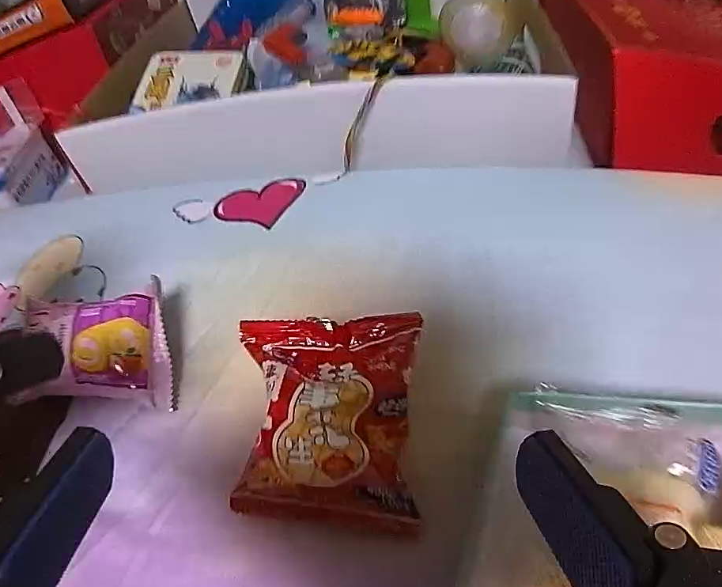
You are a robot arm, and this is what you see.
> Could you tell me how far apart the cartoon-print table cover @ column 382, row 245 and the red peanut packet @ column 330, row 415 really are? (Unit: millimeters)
118 mm
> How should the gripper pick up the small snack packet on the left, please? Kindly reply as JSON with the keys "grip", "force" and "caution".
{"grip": "close the jaws across the middle of the packet", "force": "gentle", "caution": "avoid squeezing hard, as the wrapper could burst or the contents could be crushed"}
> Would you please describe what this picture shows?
A gripper is positioned over a pale table with a printed winged heart, where a red snack packet lies between a pink and purple packet and a clear-wrapped package, with boxes of colourful items behind.
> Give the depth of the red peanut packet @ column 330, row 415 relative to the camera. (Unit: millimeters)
166 mm
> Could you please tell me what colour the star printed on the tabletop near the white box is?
It's a heart, not a star, and it's pinkish-red.
